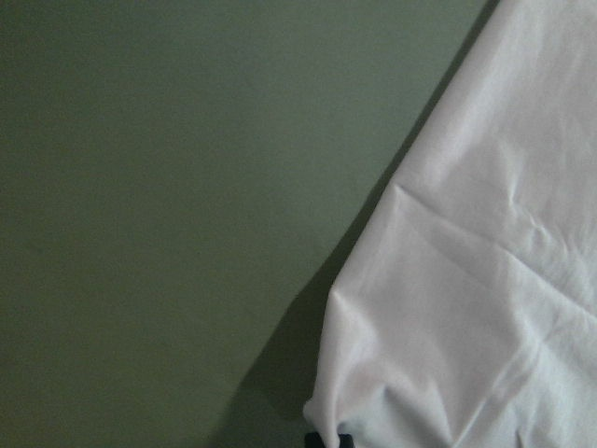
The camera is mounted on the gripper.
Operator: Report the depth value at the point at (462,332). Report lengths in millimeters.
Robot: 183 millimeters.
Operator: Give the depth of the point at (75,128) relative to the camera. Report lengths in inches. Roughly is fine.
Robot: Approximately 7 inches.
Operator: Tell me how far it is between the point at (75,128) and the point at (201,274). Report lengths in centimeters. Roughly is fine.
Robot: They're about 8 centimeters apart.
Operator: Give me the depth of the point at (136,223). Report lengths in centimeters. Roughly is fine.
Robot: Somewhere near 17 centimeters.
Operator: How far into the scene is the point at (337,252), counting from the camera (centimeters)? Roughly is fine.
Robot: That's 18 centimeters.
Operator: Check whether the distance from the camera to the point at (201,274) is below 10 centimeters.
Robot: Nope
